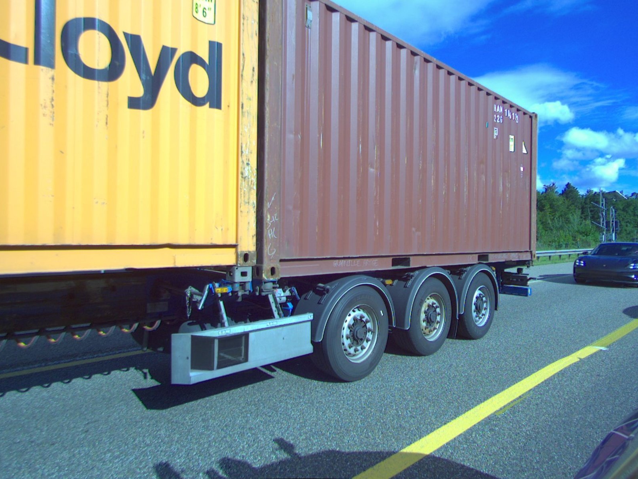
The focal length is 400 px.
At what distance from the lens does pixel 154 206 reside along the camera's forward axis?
106 inches

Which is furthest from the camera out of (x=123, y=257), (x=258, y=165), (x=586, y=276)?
(x=586, y=276)

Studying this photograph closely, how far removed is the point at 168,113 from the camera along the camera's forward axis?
9.06ft

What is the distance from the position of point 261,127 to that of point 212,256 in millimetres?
1101

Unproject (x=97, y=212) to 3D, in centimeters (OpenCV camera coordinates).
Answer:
(-141, -16, 246)

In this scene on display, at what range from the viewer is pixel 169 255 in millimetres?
2792

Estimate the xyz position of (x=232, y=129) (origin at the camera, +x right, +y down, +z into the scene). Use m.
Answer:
(-0.68, -0.83, 3.08)

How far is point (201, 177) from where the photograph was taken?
9.66 ft

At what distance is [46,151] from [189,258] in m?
1.10

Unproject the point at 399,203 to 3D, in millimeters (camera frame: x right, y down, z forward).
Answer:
(919, -399, 4560)

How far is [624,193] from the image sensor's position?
43383 millimetres

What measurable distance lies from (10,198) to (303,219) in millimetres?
2148

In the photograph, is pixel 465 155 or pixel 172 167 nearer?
pixel 172 167

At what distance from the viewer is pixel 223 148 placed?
303 centimetres

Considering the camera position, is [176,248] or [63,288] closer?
[176,248]

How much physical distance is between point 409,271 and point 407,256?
0.19 m

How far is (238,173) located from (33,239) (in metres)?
1.47

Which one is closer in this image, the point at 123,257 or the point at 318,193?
the point at 123,257

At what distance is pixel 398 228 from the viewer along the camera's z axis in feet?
15.1

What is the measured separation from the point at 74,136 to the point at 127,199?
0.47 metres

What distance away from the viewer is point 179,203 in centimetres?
284

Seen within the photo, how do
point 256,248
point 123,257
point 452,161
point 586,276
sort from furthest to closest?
point 586,276
point 452,161
point 256,248
point 123,257

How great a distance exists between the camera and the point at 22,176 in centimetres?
220
